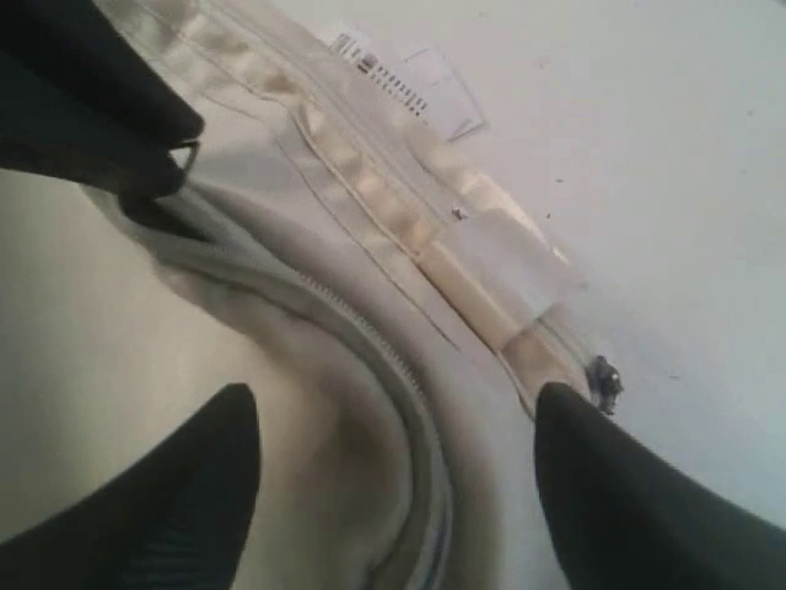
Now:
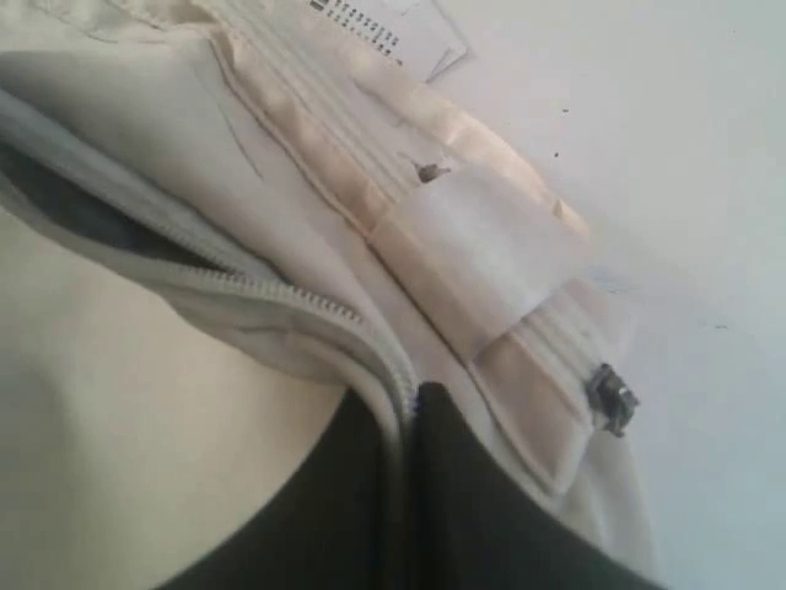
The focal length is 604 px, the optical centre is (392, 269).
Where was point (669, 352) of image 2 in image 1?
[634, 406]
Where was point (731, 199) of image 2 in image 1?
[699, 283]
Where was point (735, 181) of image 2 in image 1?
[703, 267]
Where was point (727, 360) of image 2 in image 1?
[682, 420]
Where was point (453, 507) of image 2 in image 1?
on the gripper
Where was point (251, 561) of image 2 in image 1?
on the gripper
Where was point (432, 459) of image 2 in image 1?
on the gripper
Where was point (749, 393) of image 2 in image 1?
[698, 452]
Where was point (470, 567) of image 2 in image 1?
on the gripper
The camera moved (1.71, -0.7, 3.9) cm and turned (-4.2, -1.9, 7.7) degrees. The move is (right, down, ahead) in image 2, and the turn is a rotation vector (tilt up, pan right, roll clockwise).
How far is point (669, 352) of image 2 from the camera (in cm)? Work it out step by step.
Same point in image 1: (634, 406)
Lens distortion: small
Corrected for the turn = (634, 406) rotated by (4.2, 1.9, -7.7) degrees = (668, 327)
Disparity in y = 327 - 352 = -25 px
Pixels from centre = 327 - 269 = 58 px
Depth = (focal length * move down - pixels from centre * move ahead) / disparity = (604 * (-0.7) - 58 * 3.9) / (-25) = (-422.8 - 226.2) / (-25) = -649 / (-25) = 26.0 cm
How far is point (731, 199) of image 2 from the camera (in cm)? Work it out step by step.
Same point in image 1: (699, 283)
Lens distortion: small
Corrected for the turn = (699, 283) rotated by (4.2, 1.9, -7.7) degrees = (722, 195)
Disparity in x = 722 - 731 = -9 px, too small to triangulate
Estimated depth ≈ 27.5 cm
